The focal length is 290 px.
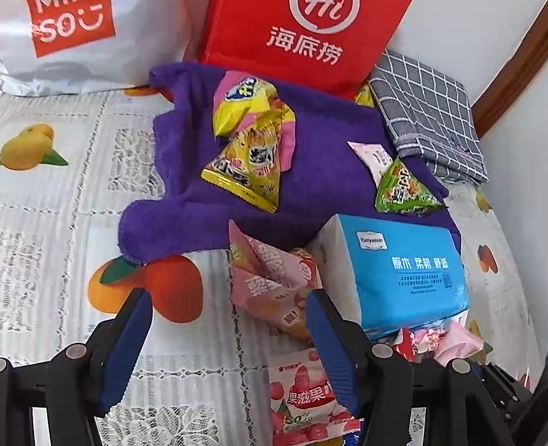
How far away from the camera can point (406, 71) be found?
0.450 metres

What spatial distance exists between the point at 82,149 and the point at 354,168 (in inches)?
11.87

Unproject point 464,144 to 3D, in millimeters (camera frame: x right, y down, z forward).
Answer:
(402, -157, 493)

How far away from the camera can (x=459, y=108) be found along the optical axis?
512 mm

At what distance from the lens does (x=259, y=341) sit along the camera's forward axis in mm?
199

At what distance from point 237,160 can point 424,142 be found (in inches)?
11.96

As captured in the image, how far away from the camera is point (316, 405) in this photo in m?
0.166

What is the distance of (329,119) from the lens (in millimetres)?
377

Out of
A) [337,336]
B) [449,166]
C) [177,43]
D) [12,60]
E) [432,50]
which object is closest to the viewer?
[337,336]

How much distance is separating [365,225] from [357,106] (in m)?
0.242

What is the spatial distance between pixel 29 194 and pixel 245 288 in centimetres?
19.2

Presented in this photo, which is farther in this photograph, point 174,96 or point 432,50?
point 432,50

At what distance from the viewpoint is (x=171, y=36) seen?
0.846 ft

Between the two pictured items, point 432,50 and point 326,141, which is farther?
point 432,50

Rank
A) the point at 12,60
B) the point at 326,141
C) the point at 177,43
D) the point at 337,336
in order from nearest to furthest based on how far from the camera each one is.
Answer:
the point at 337,336 → the point at 12,60 → the point at 177,43 → the point at 326,141

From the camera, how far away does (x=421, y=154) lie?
0.366m

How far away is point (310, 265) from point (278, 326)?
0.156 feet

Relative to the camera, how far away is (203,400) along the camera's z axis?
161mm

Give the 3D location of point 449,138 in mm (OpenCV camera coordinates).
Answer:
(332, -150, 453)

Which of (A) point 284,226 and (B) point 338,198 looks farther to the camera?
(B) point 338,198

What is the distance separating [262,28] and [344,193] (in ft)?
0.688

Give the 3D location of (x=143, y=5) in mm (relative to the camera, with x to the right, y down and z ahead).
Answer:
(-112, -205, 195)

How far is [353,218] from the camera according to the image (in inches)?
8.49
